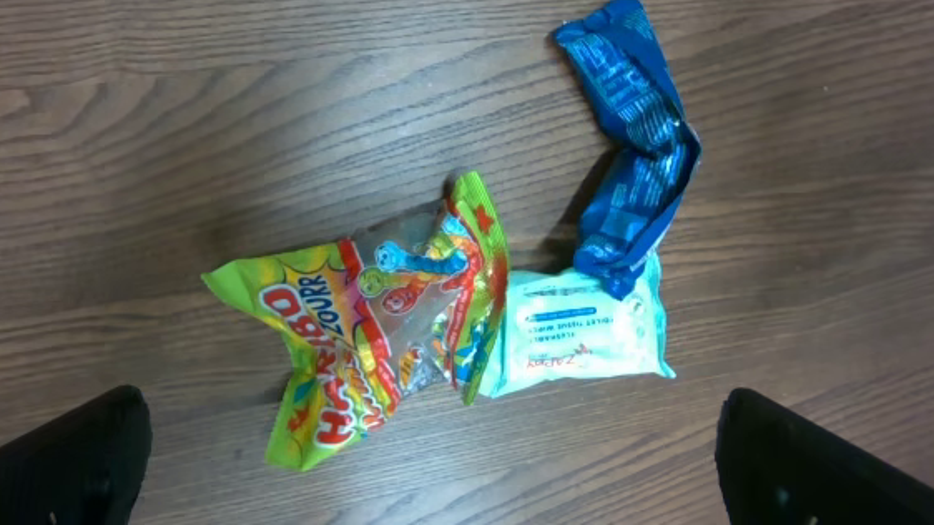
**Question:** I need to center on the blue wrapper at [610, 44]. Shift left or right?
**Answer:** Right

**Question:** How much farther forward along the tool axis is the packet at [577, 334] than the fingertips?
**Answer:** Around 19.9 centimetres

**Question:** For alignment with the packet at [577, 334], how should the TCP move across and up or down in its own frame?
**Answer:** Right 9.3 centimetres, down 13.3 centimetres

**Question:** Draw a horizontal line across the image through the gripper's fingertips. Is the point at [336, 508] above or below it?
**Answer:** Below

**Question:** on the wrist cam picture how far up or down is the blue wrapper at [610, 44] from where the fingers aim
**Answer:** Up 3.0 centimetres

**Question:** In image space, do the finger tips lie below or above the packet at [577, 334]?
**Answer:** Below

